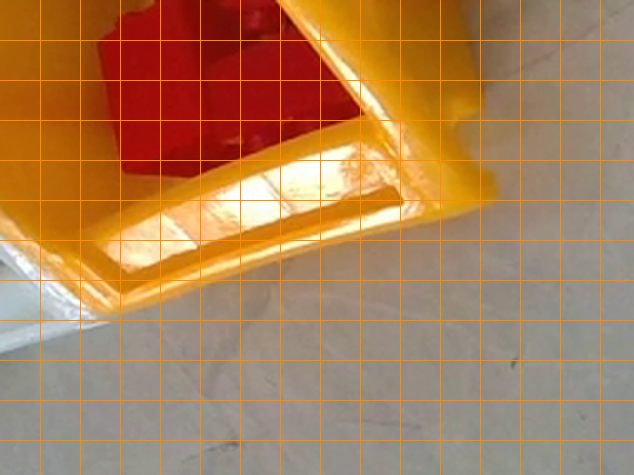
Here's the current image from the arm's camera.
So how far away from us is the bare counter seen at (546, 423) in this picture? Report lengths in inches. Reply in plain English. In camera coordinates, the bare counter seen at (546, 423) has a depth of 8.3 inches.
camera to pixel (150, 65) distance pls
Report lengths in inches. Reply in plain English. Pixel (150, 65) has a depth from the camera of 9.4 inches.
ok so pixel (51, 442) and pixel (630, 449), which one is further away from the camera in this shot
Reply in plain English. Comparing pixel (51, 442) with pixel (630, 449), the object at greater depth is pixel (51, 442).
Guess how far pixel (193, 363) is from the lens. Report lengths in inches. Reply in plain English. The depth of pixel (193, 363) is 11.0 inches.
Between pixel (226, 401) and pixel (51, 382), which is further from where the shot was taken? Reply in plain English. Looking at pixel (51, 382) and pixel (226, 401), the one further back is pixel (51, 382).
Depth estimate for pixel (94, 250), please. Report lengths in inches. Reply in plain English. The distance between the lens and pixel (94, 250) is 9.3 inches.
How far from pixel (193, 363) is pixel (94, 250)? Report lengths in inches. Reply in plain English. The actual distance between pixel (94, 250) and pixel (193, 363) is close to 2.3 inches.
